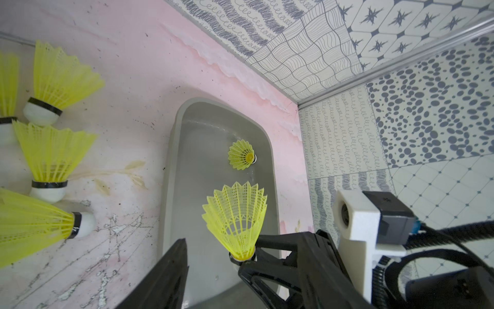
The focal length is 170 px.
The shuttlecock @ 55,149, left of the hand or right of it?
left
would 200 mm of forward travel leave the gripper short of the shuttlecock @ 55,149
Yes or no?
no
